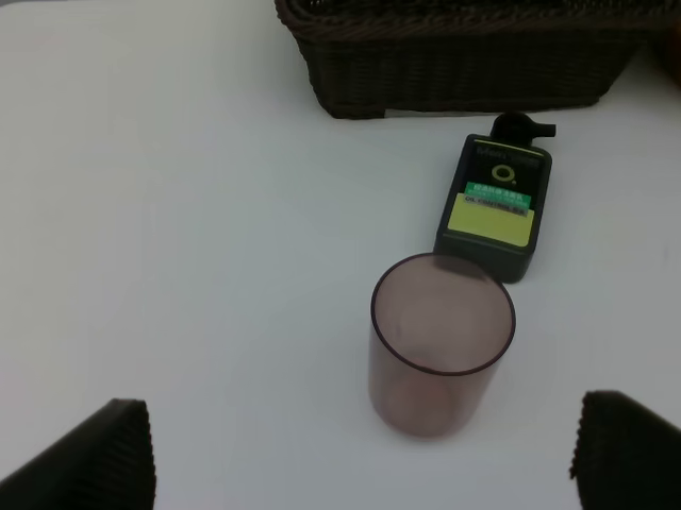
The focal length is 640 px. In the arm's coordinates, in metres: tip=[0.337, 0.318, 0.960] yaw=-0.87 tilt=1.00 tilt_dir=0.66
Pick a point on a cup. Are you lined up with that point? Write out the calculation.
Cup: pixel (443, 316)
Spot straight below the gripper: below the picture
Gap right in the picture: about 0.063 m
Gap up in the picture: about 0.132 m
Picture right, in the arm's axes = (cos(yaw), sin(yaw)) = (cos(-0.87), sin(-0.87)) = (0.645, -0.764)
Picture up, in the arm's axes = (-sin(yaw), cos(yaw)) = (0.764, 0.645)
Move = gap right * picture right + gap up * picture up = 0.063 * (0.645, -0.764) + 0.132 * (0.764, 0.645) = (0.141, 0.037) m
Target = tip + move = (0.337, 0.318) + (0.141, 0.037) = (0.478, 0.355) m
Distance to move = sqrt(0.141^2 + 0.037^2) = 0.146 m
Lined up (within 0.02 m)? 0.146 >= 0.02, so no
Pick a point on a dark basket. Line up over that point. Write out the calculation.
Dark basket: pixel (379, 55)
Spot straight below the gripper: below the picture
Gap right in the picture: about 0.034 m
Gap up in the picture: about 0.346 m
Picture right, in the arm's axes = (cos(yaw), sin(yaw)) = (cos(-0.87), sin(-0.87)) = (0.645, -0.764)
Picture up, in the arm's axes = (-sin(yaw), cos(yaw)) = (0.764, 0.645)
Move = gap right * picture right + gap up * picture up = 0.034 * (0.645, -0.764) + 0.346 * (0.764, 0.645) = (0.286, 0.197) m
Target = tip + move = (0.337, 0.318) + (0.286, 0.197) = (0.623, 0.515) m
Distance to move = sqrt(0.286^2 + 0.197^2) = 0.347 m
Already lined up (within 0.02 m)? 0.347 >= 0.02, so no
